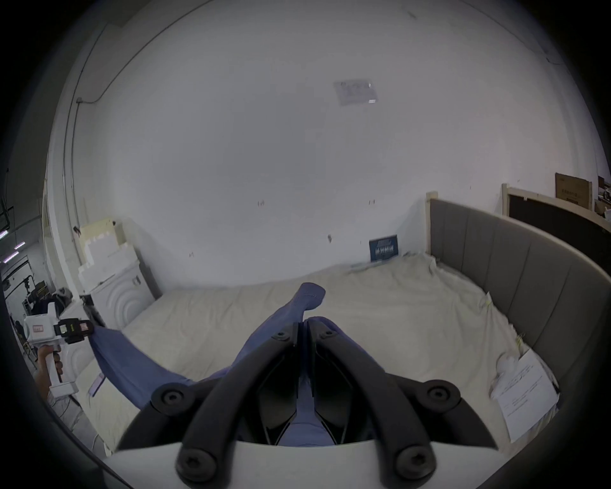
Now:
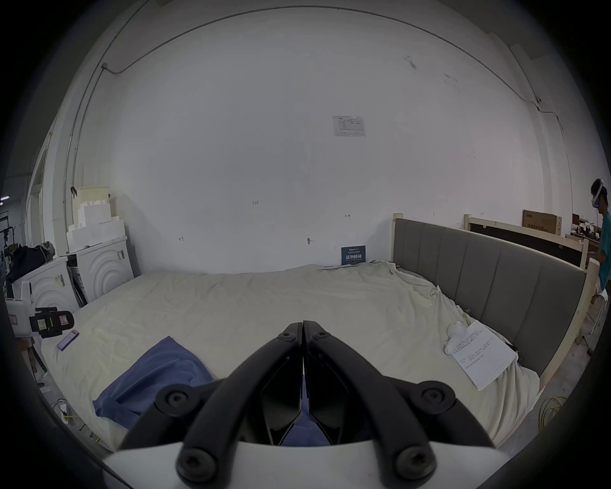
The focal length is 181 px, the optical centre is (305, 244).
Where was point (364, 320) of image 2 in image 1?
[401, 354]
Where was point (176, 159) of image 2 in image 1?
[167, 173]
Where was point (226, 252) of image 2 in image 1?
[240, 263]
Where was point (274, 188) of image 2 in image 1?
[279, 184]
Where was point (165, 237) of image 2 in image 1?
[176, 255]
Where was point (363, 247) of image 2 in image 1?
[394, 238]
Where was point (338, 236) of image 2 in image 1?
[363, 228]
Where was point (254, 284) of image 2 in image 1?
[272, 301]
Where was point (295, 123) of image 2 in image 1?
[289, 102]
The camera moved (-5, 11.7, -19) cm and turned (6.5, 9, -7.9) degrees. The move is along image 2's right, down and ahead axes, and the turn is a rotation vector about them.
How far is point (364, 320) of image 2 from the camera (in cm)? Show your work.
In image 1: (401, 354)
Lens distortion: too large to triangulate
Estimated depth ≈ 59.3 cm
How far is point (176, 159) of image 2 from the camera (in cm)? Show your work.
In image 1: (167, 173)
Lens distortion: too large to triangulate
Estimated depth ≈ 106.5 cm
